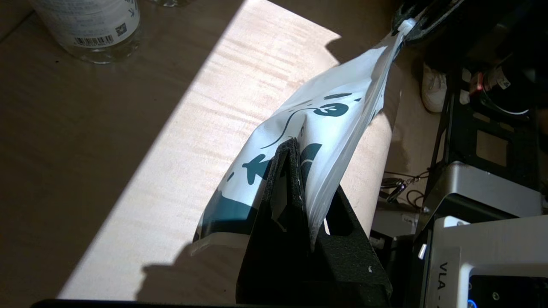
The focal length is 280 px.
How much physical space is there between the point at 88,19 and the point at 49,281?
178 millimetres

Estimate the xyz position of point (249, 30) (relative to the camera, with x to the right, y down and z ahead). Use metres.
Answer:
(-0.025, -0.131, 0.285)

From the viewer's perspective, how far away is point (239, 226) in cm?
12.9

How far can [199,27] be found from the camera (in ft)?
0.896

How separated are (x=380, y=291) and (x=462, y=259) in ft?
1.059

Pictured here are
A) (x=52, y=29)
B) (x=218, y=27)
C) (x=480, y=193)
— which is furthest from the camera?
(x=480, y=193)

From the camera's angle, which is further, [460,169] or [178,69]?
[460,169]

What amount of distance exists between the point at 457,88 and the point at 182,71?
44.2 centimetres

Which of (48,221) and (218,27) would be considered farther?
(218,27)

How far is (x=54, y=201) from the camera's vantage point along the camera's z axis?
7.68 inches

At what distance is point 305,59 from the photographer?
0.288 meters

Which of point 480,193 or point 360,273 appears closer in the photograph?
point 360,273

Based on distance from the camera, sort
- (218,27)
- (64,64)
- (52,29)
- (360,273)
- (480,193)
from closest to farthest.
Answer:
(360,273) < (52,29) < (64,64) < (218,27) < (480,193)

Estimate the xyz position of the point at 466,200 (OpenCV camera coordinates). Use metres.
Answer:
(0.266, 0.059, 0.379)

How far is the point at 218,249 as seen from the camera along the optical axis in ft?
0.684

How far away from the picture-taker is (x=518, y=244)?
0.849ft

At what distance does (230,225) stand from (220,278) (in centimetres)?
9.3

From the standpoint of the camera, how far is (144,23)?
0.261 meters

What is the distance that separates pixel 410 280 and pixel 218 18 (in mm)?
413

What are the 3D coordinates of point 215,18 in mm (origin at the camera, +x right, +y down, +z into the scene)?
(-59, -142, 281)

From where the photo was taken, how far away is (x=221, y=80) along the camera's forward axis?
10.17 inches

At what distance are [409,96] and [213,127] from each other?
48.53 inches

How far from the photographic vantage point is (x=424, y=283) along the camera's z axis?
0.354 m
